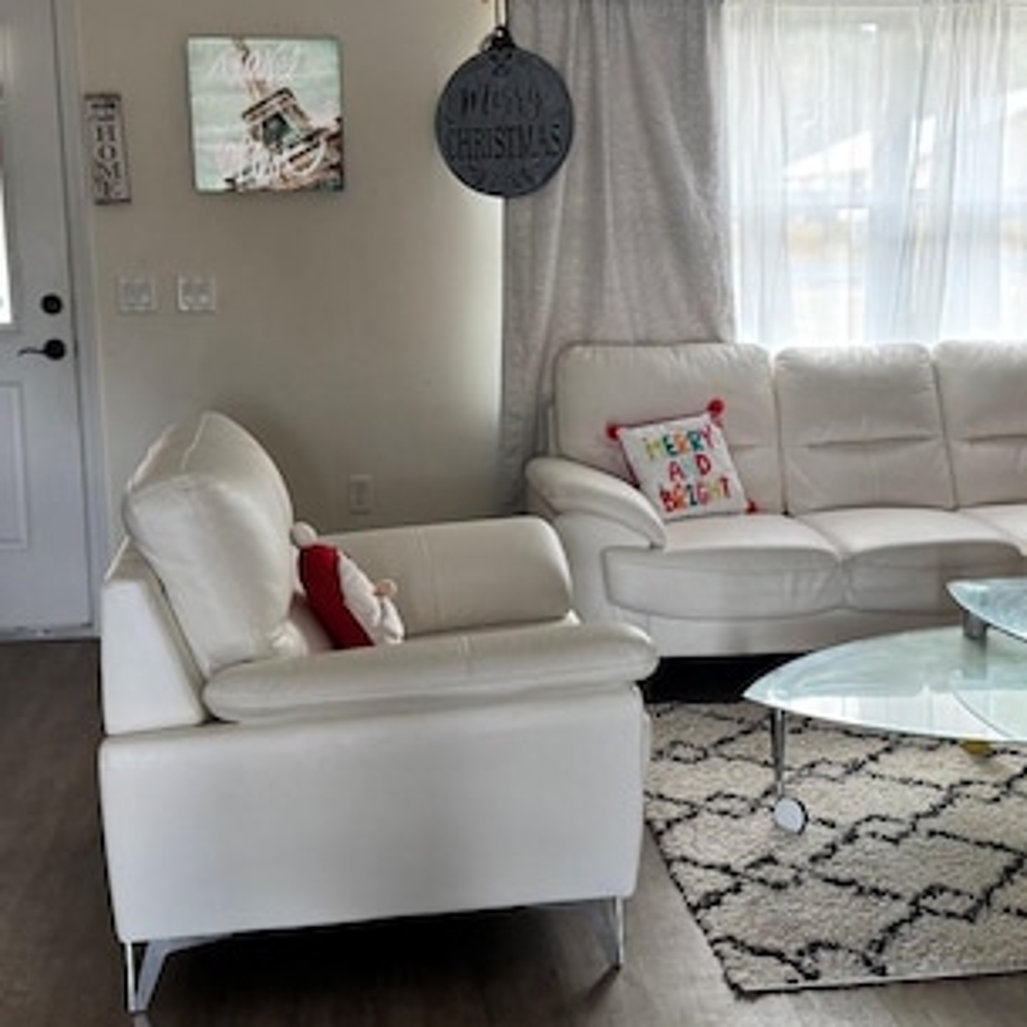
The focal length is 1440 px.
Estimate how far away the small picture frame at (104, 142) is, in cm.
440.2
